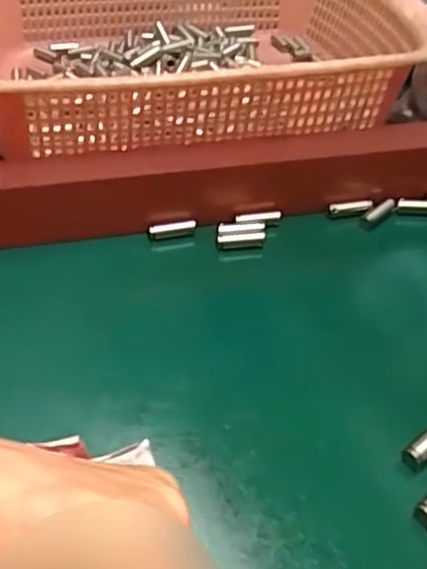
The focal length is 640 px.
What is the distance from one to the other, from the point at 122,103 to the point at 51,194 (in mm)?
63

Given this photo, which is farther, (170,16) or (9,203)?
(170,16)

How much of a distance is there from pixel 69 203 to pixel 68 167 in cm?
1.9

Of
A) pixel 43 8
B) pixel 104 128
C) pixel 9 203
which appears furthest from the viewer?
pixel 43 8

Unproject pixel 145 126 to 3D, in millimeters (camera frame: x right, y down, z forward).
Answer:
(-38, -88, 349)

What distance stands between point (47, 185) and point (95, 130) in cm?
5.3

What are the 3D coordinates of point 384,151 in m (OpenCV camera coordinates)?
(0.092, -0.072, 0.347)

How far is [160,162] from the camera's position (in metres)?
0.32

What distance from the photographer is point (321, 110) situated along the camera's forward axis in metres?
0.37

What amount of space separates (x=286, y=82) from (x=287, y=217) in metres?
0.07

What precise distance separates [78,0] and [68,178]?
23.4 cm

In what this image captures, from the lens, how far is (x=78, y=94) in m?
0.31

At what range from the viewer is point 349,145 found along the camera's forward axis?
13.44 inches

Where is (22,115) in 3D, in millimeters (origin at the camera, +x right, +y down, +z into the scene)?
(-98, -87, 318)

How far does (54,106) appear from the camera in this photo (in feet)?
1.07

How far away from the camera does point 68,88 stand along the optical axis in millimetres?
306

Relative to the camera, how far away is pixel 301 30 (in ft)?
1.70

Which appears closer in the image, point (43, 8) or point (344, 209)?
point (344, 209)

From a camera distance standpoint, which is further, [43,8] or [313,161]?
[43,8]

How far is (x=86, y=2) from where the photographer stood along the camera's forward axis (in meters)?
0.47

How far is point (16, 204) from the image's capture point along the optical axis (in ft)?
1.02

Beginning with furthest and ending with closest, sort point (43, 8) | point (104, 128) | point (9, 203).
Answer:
1. point (43, 8)
2. point (104, 128)
3. point (9, 203)

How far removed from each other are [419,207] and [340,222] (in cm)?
4.5
